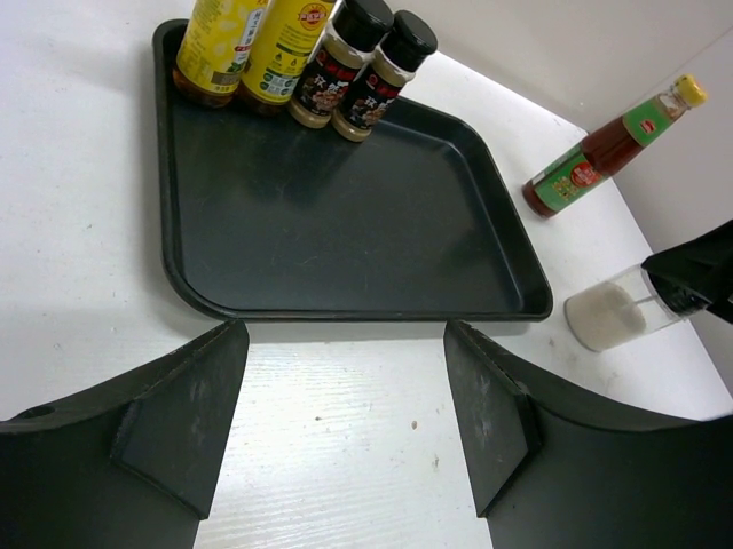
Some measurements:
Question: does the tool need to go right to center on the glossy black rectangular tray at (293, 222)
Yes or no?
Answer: No

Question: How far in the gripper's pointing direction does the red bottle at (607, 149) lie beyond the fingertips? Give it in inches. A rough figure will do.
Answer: 13 inches ahead.

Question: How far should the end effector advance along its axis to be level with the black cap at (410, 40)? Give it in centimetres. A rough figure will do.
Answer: 26 centimetres or so.

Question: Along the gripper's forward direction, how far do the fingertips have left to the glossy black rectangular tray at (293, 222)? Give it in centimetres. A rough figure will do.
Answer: 15 centimetres forward.

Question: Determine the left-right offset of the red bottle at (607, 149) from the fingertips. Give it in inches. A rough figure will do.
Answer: Should be 10 inches right.

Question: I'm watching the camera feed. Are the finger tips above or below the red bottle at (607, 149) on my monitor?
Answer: In the 2D image, the finger tips are below the red bottle at (607, 149).

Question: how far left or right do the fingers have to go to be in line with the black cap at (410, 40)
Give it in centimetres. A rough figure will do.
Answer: About 4 centimetres right, I think.

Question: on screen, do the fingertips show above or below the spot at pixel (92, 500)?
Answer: In the camera image, the fingertips are above the spot at pixel (92, 500).

